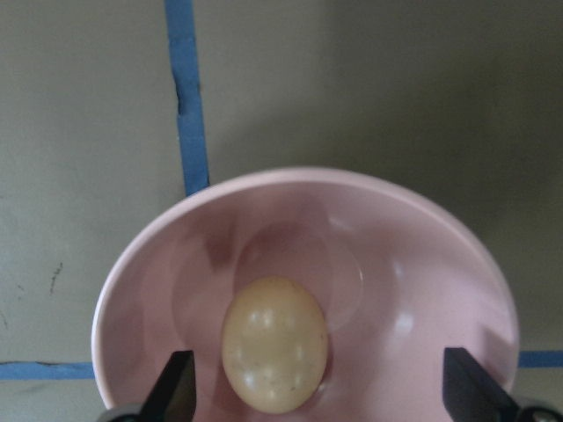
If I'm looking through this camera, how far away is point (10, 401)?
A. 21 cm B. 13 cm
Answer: A.
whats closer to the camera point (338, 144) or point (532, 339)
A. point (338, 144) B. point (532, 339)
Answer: A.
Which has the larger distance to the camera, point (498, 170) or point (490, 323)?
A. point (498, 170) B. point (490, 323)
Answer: A.
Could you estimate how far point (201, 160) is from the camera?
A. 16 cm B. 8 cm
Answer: A.
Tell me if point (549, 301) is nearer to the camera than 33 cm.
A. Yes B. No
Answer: A.
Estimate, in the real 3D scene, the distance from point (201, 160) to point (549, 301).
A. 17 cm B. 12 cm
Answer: A.
